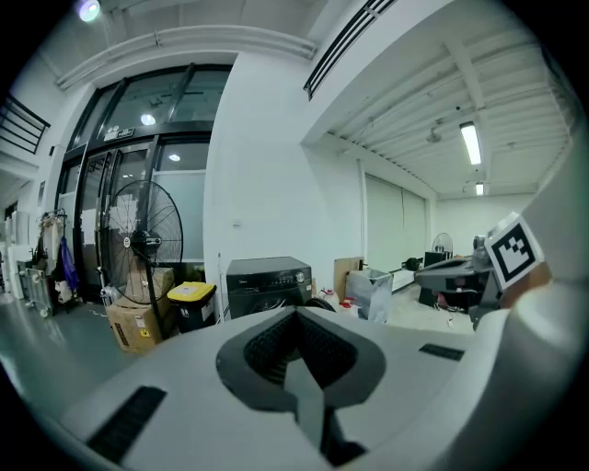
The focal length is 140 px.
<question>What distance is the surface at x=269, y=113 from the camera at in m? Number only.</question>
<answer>1.60</answer>
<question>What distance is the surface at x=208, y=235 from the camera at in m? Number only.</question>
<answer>1.41</answer>
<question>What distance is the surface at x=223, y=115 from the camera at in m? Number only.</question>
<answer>1.38</answer>
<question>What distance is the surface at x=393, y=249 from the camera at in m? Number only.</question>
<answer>2.84</answer>
